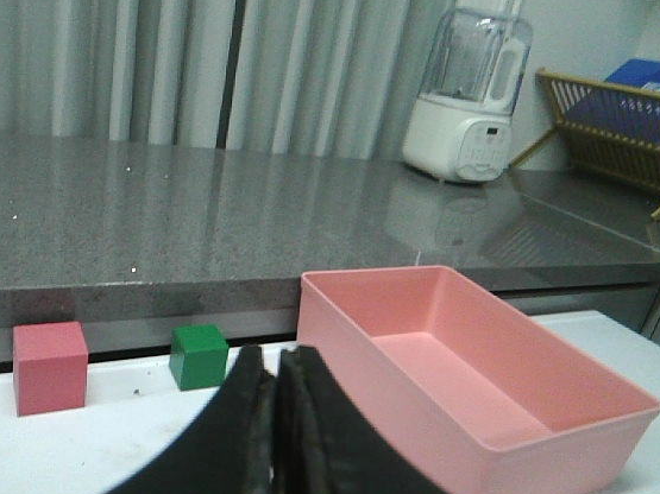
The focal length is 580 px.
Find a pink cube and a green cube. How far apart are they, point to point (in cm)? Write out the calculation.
Pink cube: at (50, 355), depth ≈ 52.8 cm
Green cube: at (198, 347), depth ≈ 60.5 cm
Difference across the image ≈ 12.1 cm
Depth difference = 60.5 − 52.8 = 7.7 cm
Straight-line distance = √(difference across the image² + depth difference²) = √(12.1² + 7.7²) = 14.3 cm
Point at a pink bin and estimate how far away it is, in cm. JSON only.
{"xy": [520, 424], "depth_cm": 66.3}
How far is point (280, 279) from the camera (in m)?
0.691
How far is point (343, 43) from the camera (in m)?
1.270
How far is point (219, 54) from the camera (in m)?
1.169
